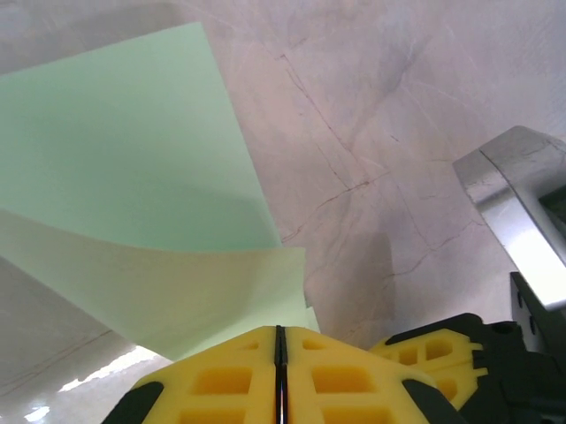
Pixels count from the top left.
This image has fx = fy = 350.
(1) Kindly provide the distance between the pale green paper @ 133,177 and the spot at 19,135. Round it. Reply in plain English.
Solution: Measured in 3D, the distance from the pale green paper @ 133,177 to the spot at 19,135 is 3 centimeters.
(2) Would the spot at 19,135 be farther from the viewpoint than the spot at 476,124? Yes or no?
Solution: No.
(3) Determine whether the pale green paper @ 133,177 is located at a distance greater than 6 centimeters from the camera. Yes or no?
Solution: Yes.
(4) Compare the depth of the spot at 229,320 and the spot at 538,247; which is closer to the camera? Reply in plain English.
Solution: Comparing the spot at 229,320 with the spot at 538,247, the nearer to the camera is the spot at 538,247.
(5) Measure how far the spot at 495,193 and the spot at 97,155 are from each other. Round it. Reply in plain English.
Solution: The direct distance between the spot at 495,193 and the spot at 97,155 works out to 10 centimeters.
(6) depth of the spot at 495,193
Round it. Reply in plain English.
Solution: The camera sees the spot at 495,193 at a depth of 8 centimeters.
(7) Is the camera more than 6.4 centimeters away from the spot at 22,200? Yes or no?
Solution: Yes.
